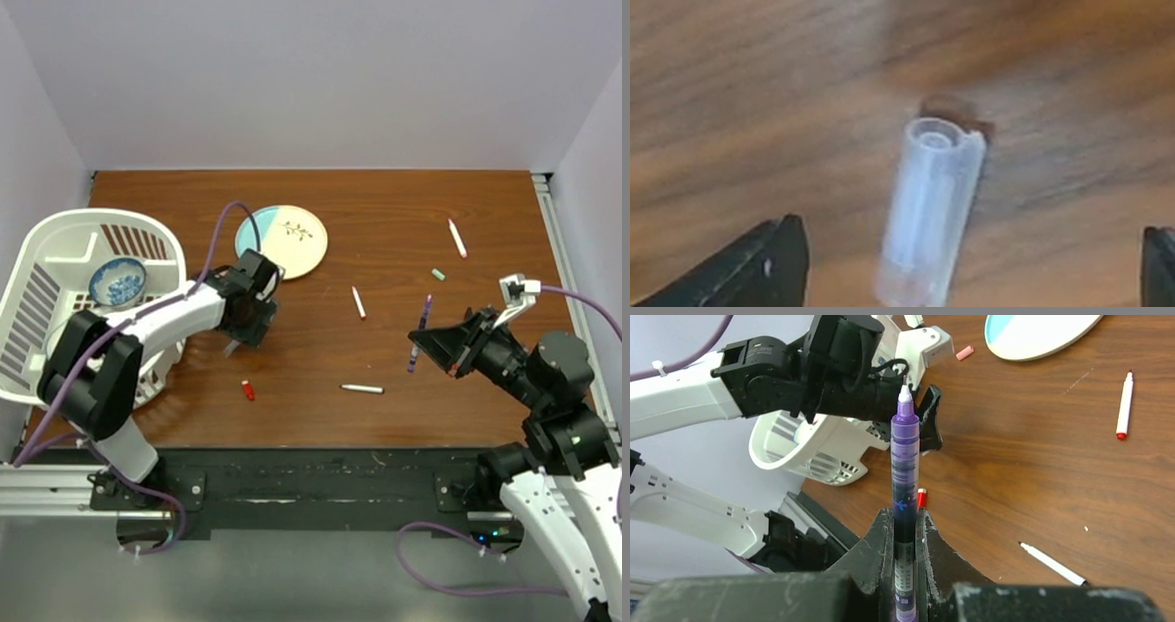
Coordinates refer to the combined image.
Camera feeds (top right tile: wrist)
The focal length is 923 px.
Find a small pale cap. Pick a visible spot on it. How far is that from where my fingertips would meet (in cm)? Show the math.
Where the fingertips would meet: pixel (968, 242), depth ≈ 14.8 cm
Small pale cap: pixel (928, 213), depth ≈ 18.0 cm
Ahead = object depth − fingertip depth = 18.0 − 14.8 = 3.2 cm
Right of the fingertips ≈ -1.0 cm
Down from the fingertips ≈ 0.0 cm
Total distance = √(ahead² + right² + down²) = √(3.2² + (-1.0)² + 0.0²) = 3.4 cm
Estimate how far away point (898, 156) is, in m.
0.18
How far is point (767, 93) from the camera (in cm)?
17.8
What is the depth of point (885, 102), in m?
0.17
